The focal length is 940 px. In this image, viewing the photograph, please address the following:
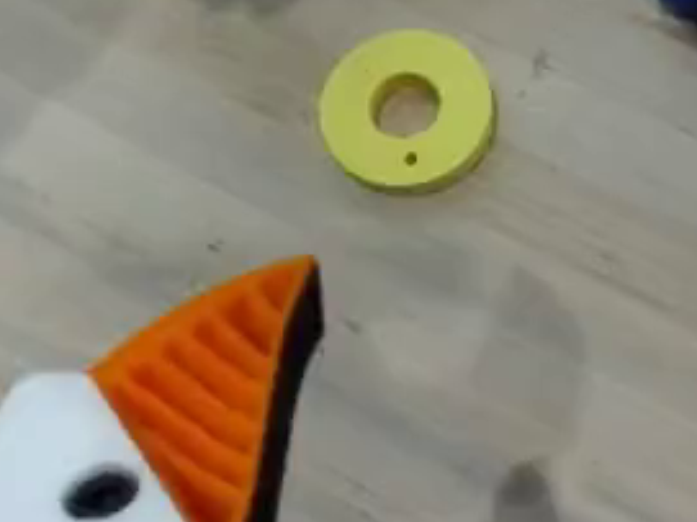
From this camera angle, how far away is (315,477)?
0.45m

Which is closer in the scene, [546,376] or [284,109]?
[546,376]

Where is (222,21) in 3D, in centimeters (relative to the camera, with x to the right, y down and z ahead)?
(-6.8, -13.4, 54.1)

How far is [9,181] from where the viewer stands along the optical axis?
541mm

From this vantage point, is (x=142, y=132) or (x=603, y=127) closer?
(x=603, y=127)

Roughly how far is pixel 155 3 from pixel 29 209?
13.3 centimetres

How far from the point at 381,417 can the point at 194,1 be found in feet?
0.86

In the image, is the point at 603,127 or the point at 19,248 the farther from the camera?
the point at 19,248

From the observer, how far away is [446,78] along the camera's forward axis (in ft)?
1.58

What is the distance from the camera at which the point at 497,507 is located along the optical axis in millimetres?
428

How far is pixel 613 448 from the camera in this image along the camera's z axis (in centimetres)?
42.2

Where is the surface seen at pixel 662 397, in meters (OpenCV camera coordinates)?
(0.145, 0.064, 0.423)

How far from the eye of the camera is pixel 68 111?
0.55m

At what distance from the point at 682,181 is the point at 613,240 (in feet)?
0.15

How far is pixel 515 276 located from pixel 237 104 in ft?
0.59

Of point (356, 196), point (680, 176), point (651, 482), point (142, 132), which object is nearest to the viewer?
point (651, 482)

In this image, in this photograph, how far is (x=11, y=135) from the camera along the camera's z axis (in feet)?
1.80

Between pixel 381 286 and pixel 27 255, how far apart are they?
18.8 cm

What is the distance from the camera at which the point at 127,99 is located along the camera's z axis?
0.54 m

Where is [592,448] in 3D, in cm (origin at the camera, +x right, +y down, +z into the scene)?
(11.2, 8.7, 42.4)

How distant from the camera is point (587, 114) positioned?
473 mm

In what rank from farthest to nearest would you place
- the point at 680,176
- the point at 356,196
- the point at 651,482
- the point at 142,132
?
the point at 142,132, the point at 356,196, the point at 680,176, the point at 651,482

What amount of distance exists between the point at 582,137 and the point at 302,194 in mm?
148
